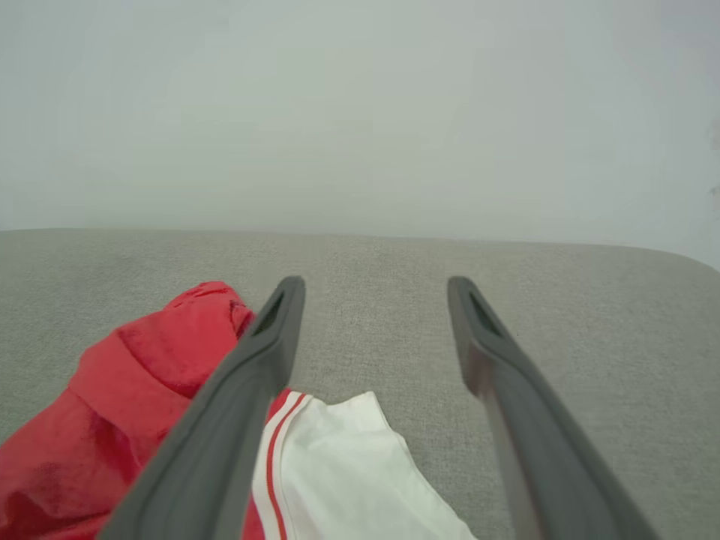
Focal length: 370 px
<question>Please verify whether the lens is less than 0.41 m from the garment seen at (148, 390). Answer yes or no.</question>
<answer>yes</answer>
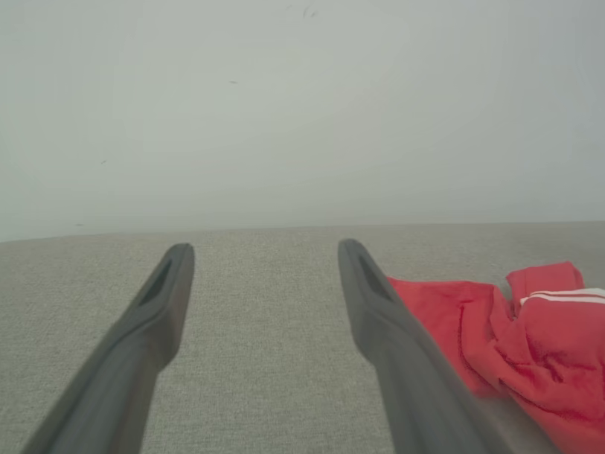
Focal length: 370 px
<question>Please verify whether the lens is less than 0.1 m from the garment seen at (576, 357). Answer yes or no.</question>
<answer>no</answer>
